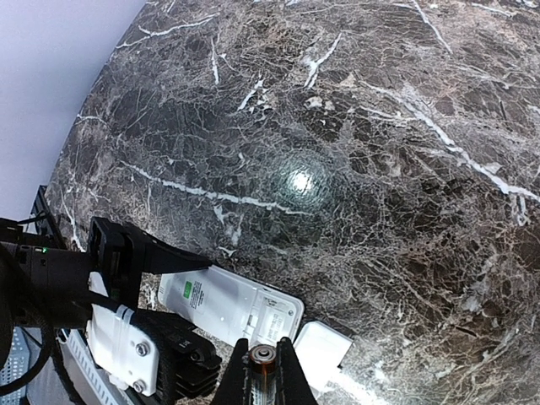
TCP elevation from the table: 4.6 inches
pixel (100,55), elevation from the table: 0.6 inches
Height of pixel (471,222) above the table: 0.0 inches
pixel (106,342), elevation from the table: 4.7 inches
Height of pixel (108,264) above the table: 4.3 inches
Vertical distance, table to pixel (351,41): 0.0 inches
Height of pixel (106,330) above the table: 4.7 inches
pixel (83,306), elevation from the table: 4.7 inches
